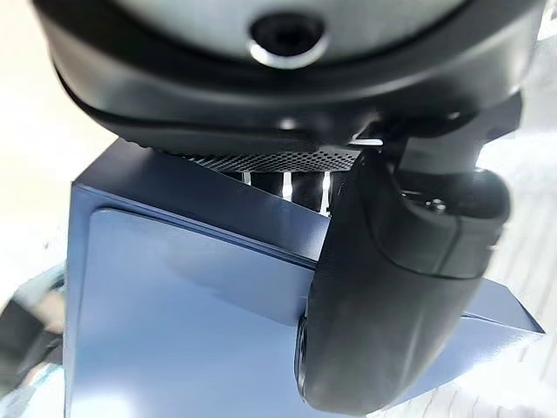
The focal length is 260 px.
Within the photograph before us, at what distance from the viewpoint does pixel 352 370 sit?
0.09 metres

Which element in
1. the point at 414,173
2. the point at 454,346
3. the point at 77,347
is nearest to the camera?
the point at 414,173

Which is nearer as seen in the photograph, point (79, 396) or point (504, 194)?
point (504, 194)

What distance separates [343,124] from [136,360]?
0.16 metres

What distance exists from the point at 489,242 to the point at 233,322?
103 millimetres

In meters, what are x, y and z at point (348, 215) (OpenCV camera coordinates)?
(0.014, -0.001, 0.067)

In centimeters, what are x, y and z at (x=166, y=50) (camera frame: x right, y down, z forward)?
(-2.3, -3.1, 4.8)

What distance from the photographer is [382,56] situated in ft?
0.15

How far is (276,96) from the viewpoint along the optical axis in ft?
0.17

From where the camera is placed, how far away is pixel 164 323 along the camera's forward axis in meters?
0.12

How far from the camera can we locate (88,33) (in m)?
0.04

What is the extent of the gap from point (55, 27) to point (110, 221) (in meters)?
0.06

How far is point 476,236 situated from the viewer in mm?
61

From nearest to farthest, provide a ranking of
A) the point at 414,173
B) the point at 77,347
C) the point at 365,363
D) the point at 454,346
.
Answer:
the point at 414,173
the point at 365,363
the point at 77,347
the point at 454,346

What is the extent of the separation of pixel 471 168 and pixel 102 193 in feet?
0.33

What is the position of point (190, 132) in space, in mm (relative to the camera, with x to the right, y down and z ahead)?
(-24, -21, 62)

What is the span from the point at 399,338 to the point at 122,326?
0.12 m

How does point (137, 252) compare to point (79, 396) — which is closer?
point (137, 252)

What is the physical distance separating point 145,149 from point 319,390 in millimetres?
107

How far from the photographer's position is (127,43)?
4.6 cm

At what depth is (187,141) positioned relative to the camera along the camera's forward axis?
0.222ft

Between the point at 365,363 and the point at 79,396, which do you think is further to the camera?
the point at 79,396

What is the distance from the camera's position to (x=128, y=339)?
0.13 m
